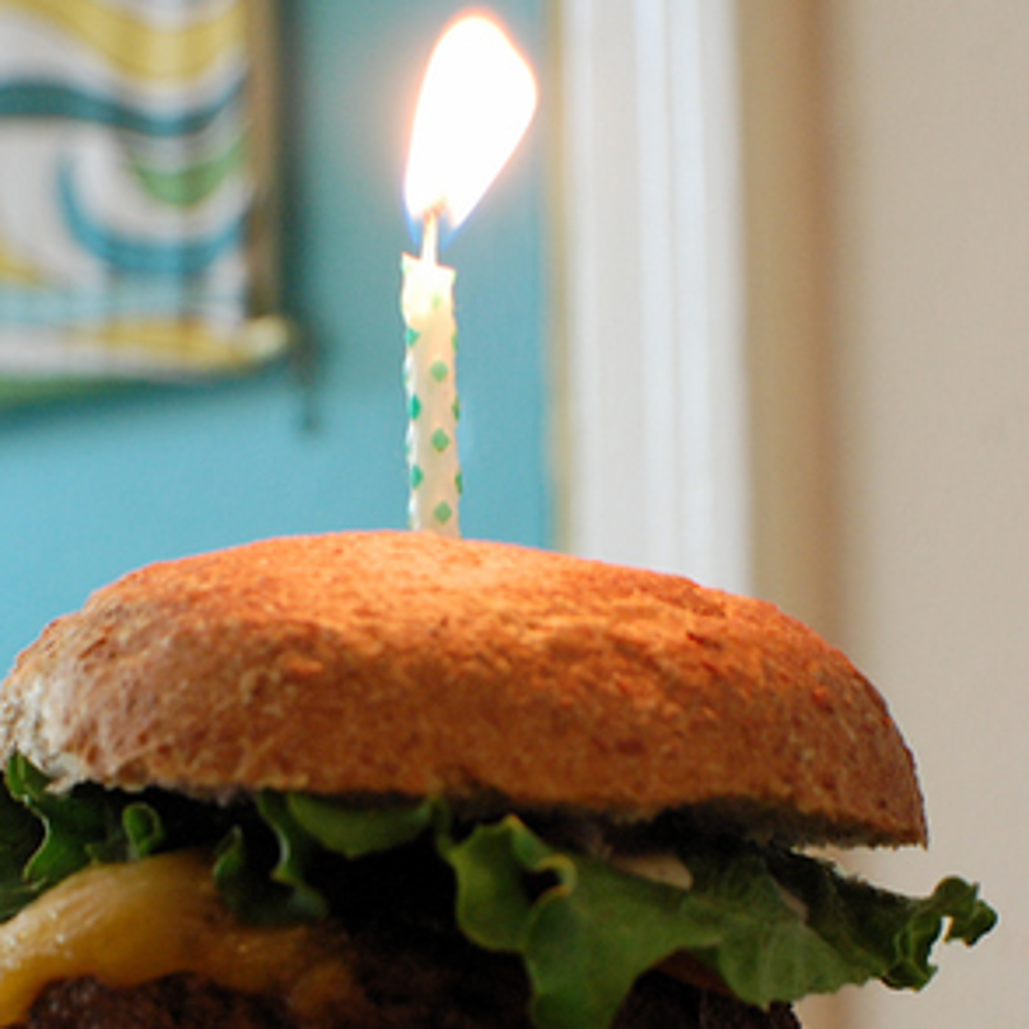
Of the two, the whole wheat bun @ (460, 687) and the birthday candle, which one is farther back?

the birthday candle

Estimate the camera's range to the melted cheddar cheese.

29.2 centimetres

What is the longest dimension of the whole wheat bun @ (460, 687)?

9.5 centimetres

